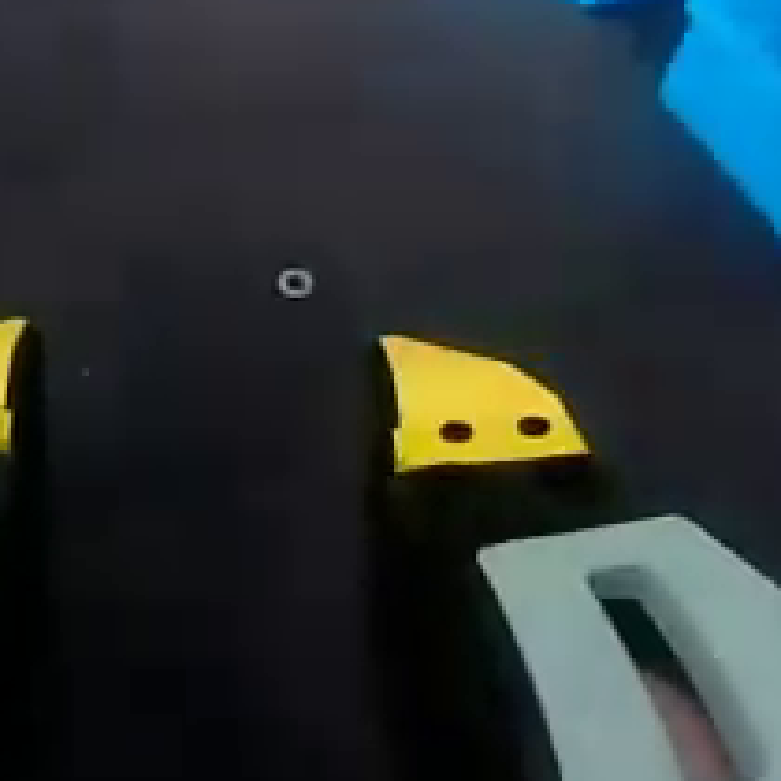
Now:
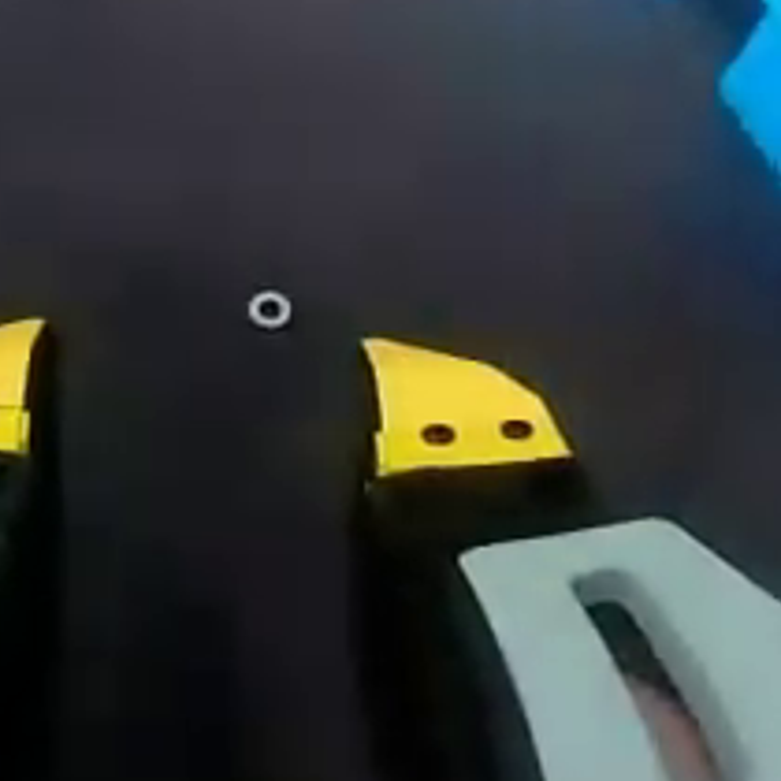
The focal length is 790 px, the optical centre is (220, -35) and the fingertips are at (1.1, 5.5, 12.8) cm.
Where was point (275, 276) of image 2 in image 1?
[293, 261]
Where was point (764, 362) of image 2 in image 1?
[723, 317]
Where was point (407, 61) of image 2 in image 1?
[385, 89]
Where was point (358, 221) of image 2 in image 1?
[356, 218]
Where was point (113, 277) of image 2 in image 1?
[117, 283]
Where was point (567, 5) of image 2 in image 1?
[519, 41]
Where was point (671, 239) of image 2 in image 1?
[627, 221]
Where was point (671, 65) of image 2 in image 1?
[615, 83]
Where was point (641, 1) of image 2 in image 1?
[585, 32]
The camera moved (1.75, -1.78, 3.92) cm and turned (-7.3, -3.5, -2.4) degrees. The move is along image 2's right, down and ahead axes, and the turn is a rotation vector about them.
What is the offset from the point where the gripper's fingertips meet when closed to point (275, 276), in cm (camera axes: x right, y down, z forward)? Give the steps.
Same point in image 1: (293, 261)
Lens distortion: significant, but it mostly cancels in the depth
Without the rotation = (293, 261) rotated by (7.3, 3.5, 2.4) degrees = (328, 156)
Disparity in y = 156 - 276 = -120 px
Pixels from centre = 156 - (-35) = 191 px
Depth = (focal length · move down - pixels from centre · move ahead) / disparity = (790 · (-1.78) - 191 · 3.92) / (-120) = (-1406.2 - 748.72) / (-120) = -2154.92 / (-120) = 18.0 cm
Right of the camera ≈ 1.3 cm
Down from the camera ≈ 7.5 cm
From the fingertips = (right, down, depth) - fingertips = (1.3, 7.5, 18.0) - (1.1, 5.5, 12.8) = (0.2, 2.0, 5.2) cm
Would closing now pinch that exact spot? no
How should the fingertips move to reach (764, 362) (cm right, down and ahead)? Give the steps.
Same point in image 1: (723, 317)
Lens distortion: too large to triangulate
Depth by eye ≈ 16.2 cm
Right of the camera ≈ 15.3 cm
Down from the camera ≈ 11.2 cm
From the fingertips = (right, down, depth) - fingertips = (15.3, 11.2, 16.2) - (1.1, 5.5, 12.8) = (14.2, 5.7, 3.4) cm
Would closing now pinch that exact spot? no
